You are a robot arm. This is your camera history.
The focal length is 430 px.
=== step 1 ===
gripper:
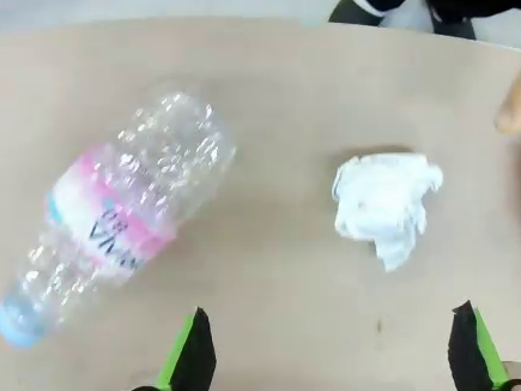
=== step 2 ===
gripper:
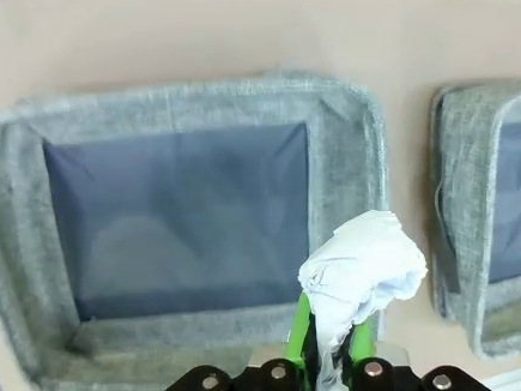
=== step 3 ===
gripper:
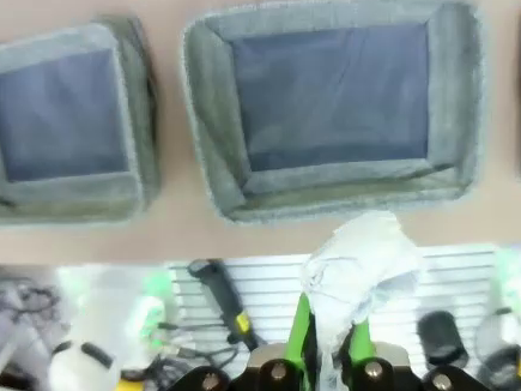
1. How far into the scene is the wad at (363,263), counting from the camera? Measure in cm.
13.0 cm.
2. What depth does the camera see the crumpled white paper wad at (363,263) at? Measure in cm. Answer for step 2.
13.0 cm.
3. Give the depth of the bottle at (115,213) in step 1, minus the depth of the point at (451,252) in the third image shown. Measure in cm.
-52.3 cm.
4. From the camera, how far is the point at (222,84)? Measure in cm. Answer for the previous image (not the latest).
24.2 cm.
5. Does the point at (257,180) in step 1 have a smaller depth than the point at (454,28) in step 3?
Yes.
